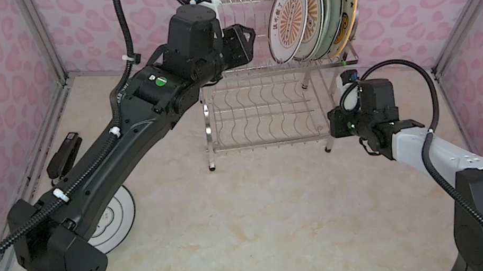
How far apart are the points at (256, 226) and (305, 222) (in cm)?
11.5
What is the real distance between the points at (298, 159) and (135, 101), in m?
0.608
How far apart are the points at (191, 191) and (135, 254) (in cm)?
19.4
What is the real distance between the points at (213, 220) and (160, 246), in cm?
13.2
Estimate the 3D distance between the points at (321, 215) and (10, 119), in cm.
81.3
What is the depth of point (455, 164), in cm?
55.4
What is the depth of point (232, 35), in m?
0.646
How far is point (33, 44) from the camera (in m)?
1.125
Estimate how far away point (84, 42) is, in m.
1.178
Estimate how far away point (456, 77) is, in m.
1.207
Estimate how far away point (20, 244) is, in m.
0.459
